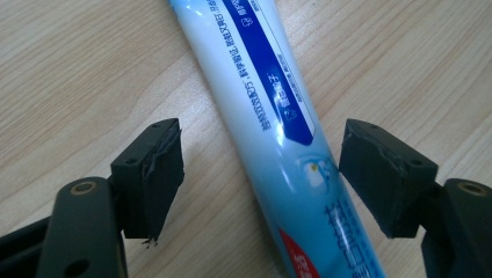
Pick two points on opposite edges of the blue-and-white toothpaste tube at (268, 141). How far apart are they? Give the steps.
Actual size ≈ 3.6 cm
Endpoints: (240, 154), (318, 120)
Size in the image = sqrt((318 - 240)^2 + (154 - 120)^2) = 85 px
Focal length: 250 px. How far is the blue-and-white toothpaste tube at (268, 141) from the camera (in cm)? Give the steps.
Depth = focal length * actual size / size in the image = 250 * 3.6 / 85 = 10.6 cm
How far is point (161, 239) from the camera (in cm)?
12.1
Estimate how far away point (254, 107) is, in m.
0.103
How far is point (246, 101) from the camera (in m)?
0.104
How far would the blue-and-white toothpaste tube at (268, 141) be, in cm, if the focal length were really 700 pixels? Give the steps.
Depth = focal length * actual size / size in the image = 700 * 3.6 / 85 = 29.6 cm
